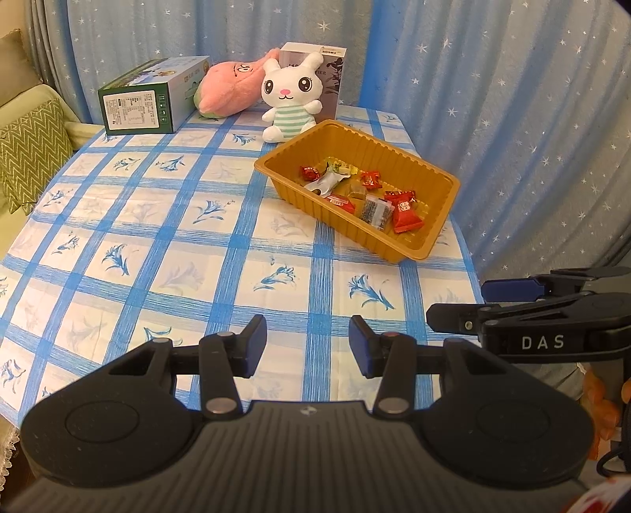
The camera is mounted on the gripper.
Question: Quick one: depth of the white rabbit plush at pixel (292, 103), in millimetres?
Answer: 515 mm

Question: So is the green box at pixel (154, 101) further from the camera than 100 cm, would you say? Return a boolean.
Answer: false

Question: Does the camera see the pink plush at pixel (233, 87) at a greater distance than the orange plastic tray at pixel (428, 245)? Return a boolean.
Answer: true

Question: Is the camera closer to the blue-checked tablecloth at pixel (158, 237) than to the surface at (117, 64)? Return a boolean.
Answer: true

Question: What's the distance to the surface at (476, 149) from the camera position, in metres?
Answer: 0.706 m

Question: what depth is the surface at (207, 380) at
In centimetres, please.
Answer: 6.9 cm

